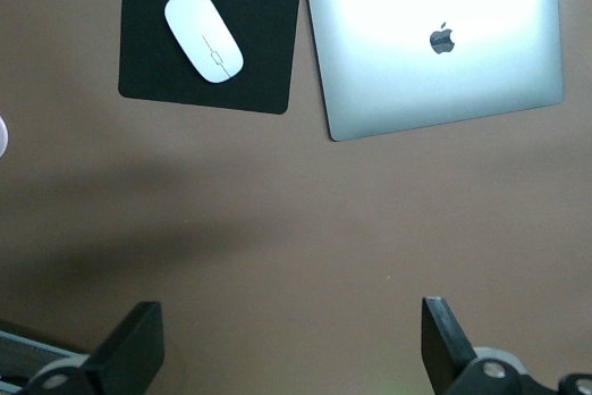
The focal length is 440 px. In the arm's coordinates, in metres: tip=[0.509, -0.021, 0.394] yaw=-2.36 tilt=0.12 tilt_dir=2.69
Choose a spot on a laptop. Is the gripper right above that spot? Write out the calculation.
Laptop: at (438, 35)
Where the gripper would land: (300, 129)
Gap right in the picture ≈ 0.170 m
Gap up in the picture ≈ 0.112 m
Picture right, in the arm's axes = (cos(yaw), sin(yaw)) = (cos(-2.36), sin(-2.36)) = (-0.710, -0.704)
Picture up, in the arm's axes = (-sin(yaw), cos(yaw)) = (0.704, -0.710)
Move = gap right * picture right + gap up * picture up = 0.170 * (-0.710, -0.704) + 0.112 * (0.704, -0.710) = (-0.042, -0.199) m
New position = tip + move = (0.509, -0.021) + (-0.042, -0.199) = (0.467, -0.220) m
Length of the move = sqrt((-0.042)^2 + (-0.199)^2) = 0.203 m
Lined up (within 0.02 m)? 0.203 >= 0.02, so no
